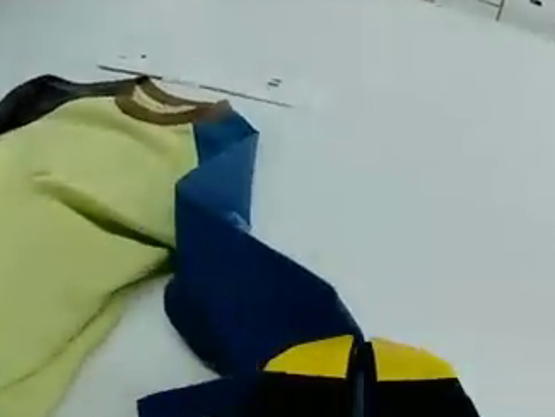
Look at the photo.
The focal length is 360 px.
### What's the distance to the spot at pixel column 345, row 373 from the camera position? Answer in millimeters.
87

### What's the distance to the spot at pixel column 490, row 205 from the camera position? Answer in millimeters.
257

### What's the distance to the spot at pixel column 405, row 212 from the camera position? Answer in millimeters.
256

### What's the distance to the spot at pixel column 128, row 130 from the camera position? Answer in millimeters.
312

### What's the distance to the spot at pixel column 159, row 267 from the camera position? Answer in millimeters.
218

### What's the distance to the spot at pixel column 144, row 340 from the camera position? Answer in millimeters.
191

